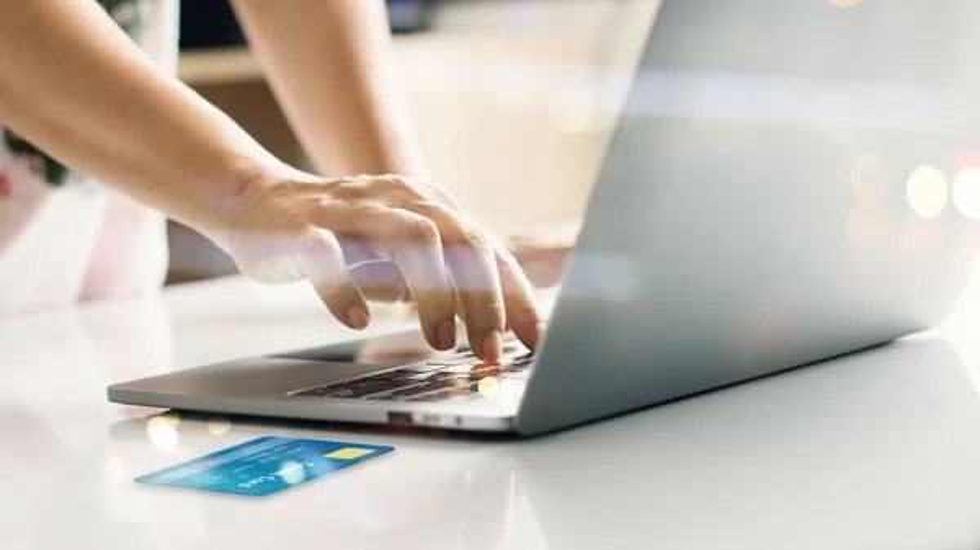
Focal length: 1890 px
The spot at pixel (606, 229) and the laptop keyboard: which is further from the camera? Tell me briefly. The laptop keyboard lies farther out.
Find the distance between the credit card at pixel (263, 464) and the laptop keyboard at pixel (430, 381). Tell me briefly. Around 11 centimetres, point to point.
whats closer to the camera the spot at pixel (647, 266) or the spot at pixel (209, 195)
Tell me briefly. The nearer one is the spot at pixel (647, 266).
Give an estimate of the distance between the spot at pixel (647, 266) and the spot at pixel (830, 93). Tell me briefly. They're about 11 centimetres apart.
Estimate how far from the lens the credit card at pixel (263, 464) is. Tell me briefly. Estimated at 69 centimetres.
